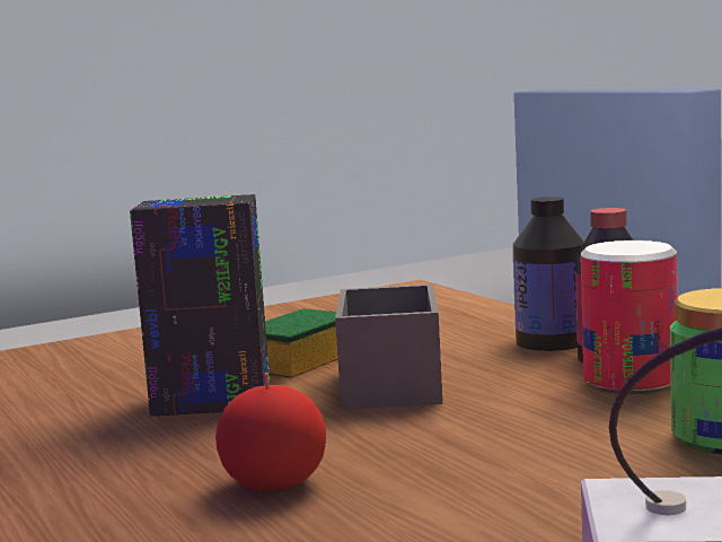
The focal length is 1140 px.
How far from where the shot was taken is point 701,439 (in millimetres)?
752

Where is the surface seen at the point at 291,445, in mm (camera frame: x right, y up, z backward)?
(-43, -108, -707)

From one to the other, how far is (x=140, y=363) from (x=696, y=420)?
1.761ft

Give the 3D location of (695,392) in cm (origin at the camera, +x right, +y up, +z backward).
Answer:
(21.9, -7.9, -74.9)

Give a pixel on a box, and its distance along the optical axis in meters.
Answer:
(200, 302), 0.891 meters

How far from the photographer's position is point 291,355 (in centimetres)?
98.8

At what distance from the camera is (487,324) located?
1.142 metres

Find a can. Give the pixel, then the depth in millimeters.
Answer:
(627, 312), 874 millimeters

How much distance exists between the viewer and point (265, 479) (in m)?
0.711

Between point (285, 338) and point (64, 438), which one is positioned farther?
point (285, 338)

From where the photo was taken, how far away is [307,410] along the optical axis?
72.2cm

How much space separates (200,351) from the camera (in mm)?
898

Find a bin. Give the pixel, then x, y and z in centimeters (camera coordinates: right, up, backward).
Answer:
(388,347), at (2.1, -5.9, -88.7)

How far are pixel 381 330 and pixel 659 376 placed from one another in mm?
218

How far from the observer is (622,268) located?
0.869m

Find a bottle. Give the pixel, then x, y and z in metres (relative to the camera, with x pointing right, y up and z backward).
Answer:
(546, 279), at (0.165, -0.008, -1.018)

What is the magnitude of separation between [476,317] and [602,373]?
0.289 meters

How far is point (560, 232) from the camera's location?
40.17 inches

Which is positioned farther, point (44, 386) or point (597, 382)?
point (44, 386)

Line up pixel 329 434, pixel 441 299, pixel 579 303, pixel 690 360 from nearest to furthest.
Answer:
pixel 690 360
pixel 329 434
pixel 579 303
pixel 441 299

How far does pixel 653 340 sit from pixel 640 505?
32.6cm
